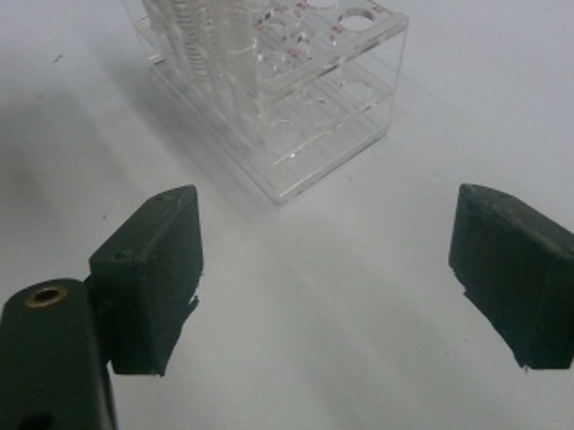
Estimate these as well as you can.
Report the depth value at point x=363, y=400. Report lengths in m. 0.155
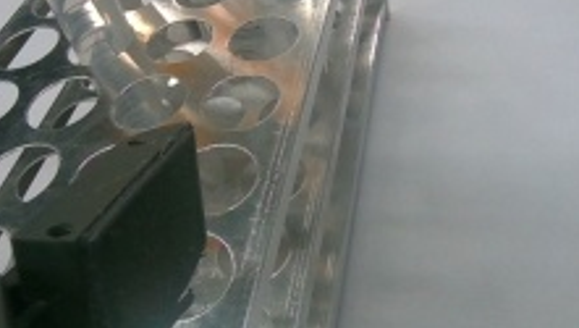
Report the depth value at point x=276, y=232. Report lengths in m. 0.118
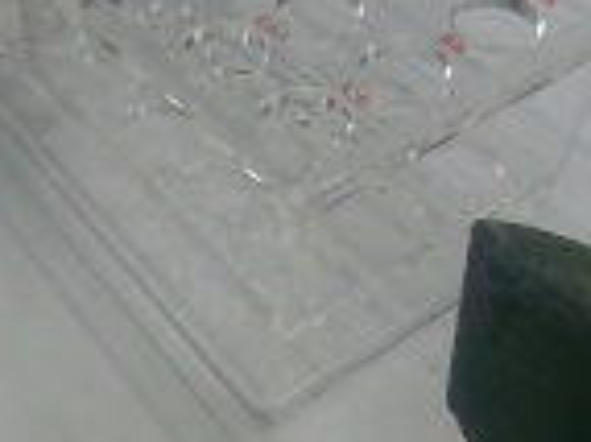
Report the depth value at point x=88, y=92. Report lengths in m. 0.209
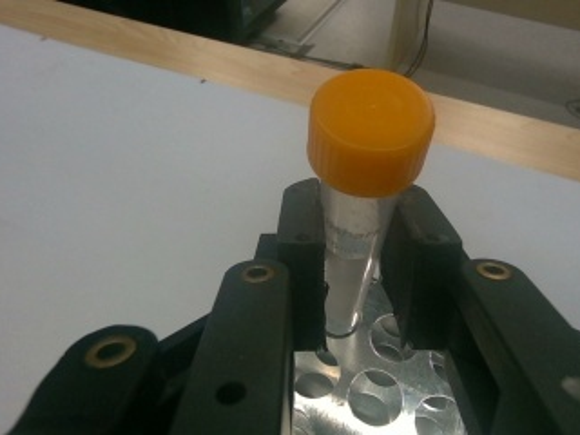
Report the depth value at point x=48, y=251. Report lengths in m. 0.271
